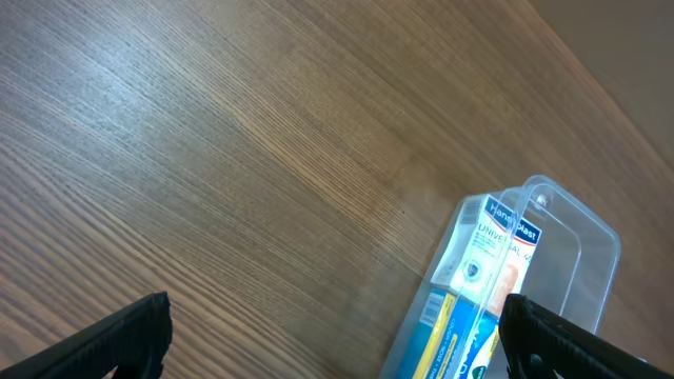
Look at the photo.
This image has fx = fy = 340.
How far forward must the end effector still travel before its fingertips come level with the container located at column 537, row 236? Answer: ~0.230 m
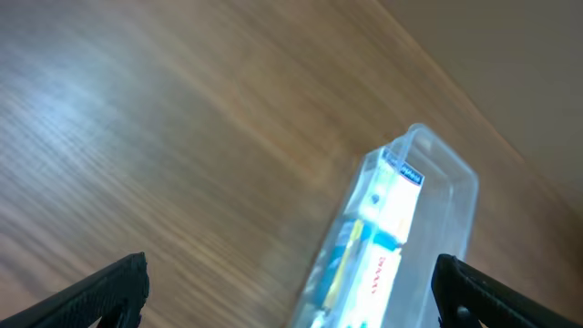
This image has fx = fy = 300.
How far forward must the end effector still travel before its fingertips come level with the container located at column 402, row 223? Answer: ~0.241 m
